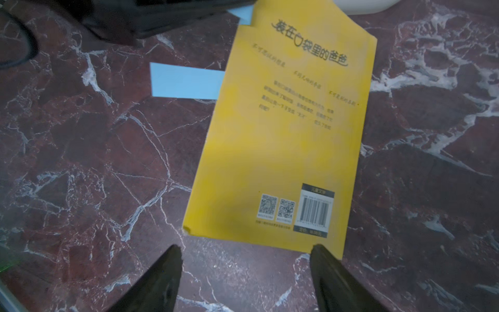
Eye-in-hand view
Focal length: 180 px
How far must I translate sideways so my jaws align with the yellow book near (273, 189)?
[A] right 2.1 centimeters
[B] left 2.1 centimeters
[A] right 2.1 centimeters
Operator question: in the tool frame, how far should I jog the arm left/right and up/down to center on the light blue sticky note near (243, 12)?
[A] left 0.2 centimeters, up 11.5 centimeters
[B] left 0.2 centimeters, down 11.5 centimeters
[A] left 0.2 centimeters, up 11.5 centimeters
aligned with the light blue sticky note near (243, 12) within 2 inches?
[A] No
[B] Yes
[A] No
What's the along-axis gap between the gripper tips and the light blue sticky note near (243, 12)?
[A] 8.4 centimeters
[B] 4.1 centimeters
[A] 8.4 centimeters
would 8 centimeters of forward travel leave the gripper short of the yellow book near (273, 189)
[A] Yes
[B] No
[B] No
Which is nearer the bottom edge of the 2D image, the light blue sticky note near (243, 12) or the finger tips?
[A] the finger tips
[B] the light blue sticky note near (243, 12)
[A] the finger tips
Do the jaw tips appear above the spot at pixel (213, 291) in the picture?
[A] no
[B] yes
[B] yes
